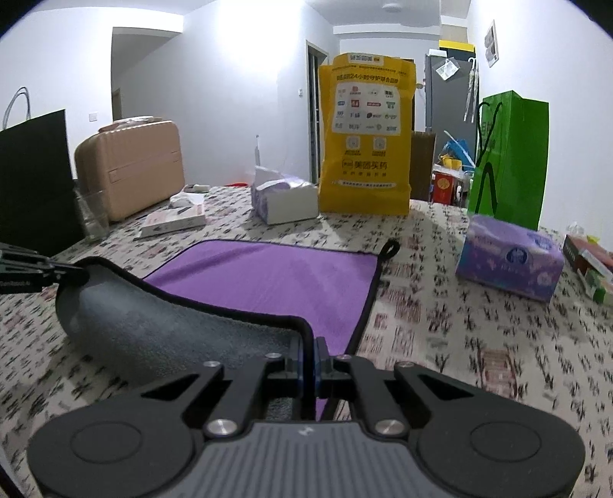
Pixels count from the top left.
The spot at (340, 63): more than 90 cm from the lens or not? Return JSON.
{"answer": false}
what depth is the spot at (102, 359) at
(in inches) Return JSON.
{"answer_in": 7.2}
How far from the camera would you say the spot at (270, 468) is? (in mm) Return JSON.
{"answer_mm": 44}
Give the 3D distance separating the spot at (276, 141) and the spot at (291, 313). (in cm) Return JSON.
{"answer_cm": 281.4}
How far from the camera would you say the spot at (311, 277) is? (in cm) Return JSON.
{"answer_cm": 32.4}
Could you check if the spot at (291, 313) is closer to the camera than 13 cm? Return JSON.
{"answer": false}
